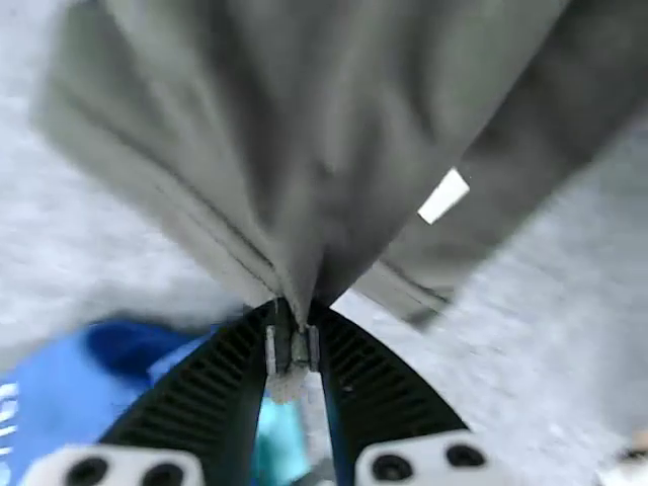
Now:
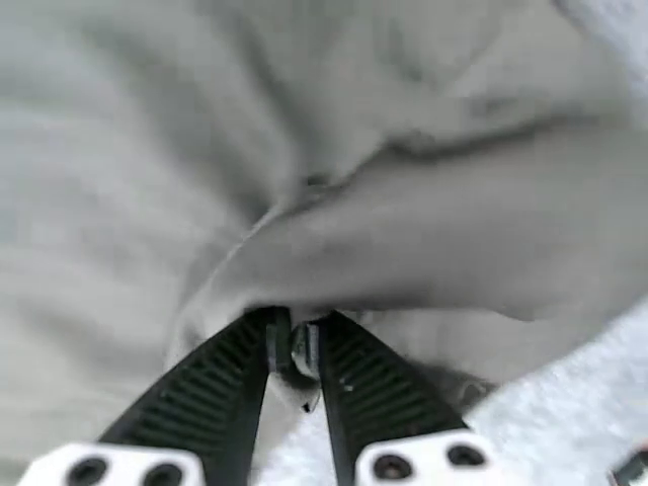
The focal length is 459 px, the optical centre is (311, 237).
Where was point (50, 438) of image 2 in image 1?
out of view
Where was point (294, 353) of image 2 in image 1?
moved
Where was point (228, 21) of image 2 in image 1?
out of view
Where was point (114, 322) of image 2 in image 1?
out of view
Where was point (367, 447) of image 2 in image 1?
on the gripper
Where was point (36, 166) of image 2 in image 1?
out of view
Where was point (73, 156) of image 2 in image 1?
out of view
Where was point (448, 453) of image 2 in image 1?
on the gripper
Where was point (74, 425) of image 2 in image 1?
out of view
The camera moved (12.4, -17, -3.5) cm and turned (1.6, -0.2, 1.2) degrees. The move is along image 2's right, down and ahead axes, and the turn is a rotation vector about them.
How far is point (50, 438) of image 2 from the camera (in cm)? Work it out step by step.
In image 1: out of view, so can't triangulate
Depth by eye ≈ 16.8 cm
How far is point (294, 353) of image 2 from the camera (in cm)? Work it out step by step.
In image 1: it moved, so can't triangulate
Depth by eye ≈ 13.0 cm
